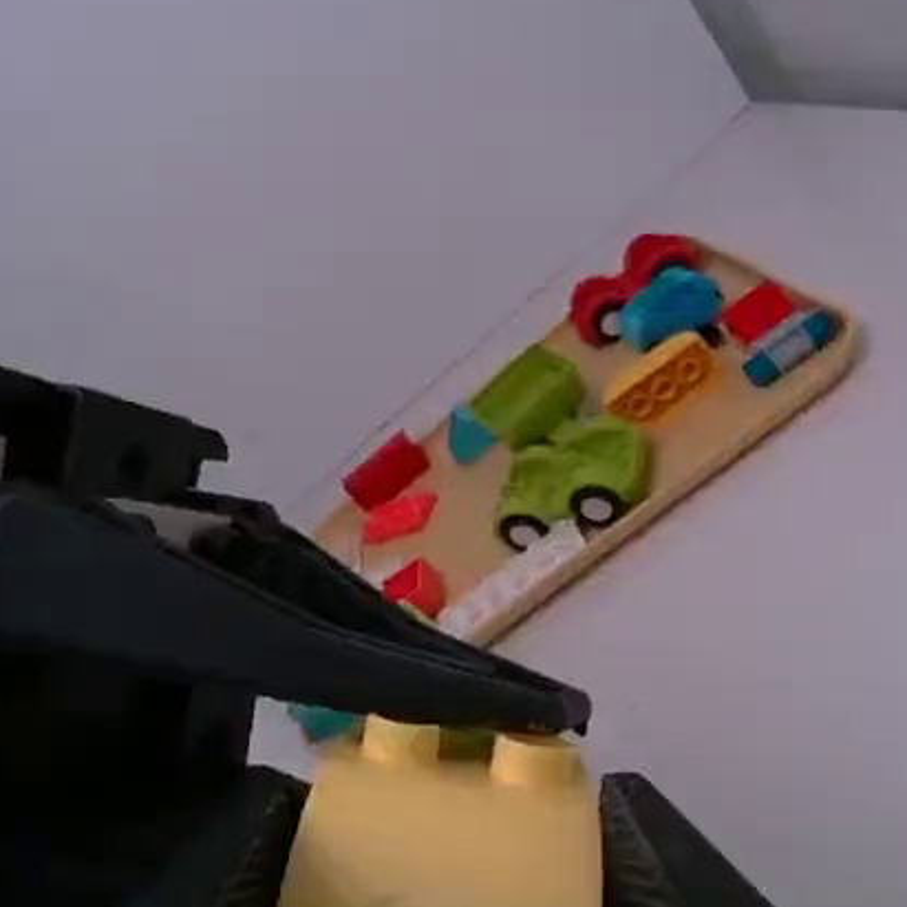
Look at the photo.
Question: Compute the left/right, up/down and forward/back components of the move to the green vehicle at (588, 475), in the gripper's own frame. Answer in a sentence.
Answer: Move 75 millimeters to the right, 111 millimeters down and 350 millimeters forward.

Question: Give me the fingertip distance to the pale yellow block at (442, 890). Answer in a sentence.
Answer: Distance is 12 millimeters.

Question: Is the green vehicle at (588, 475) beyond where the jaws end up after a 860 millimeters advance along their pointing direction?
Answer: No.

